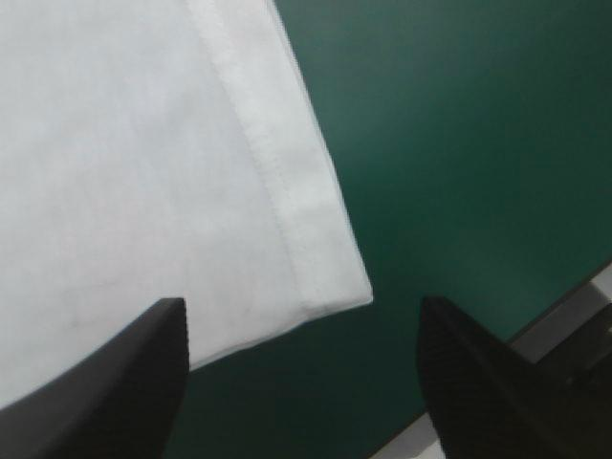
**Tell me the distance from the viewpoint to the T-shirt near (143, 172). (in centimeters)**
Around 15 cm.

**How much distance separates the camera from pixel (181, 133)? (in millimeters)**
Its depth is about 152 mm.

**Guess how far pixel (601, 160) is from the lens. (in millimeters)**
Somewhere near 168 mm.

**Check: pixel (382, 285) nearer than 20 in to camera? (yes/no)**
yes

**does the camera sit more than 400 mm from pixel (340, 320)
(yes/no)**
no

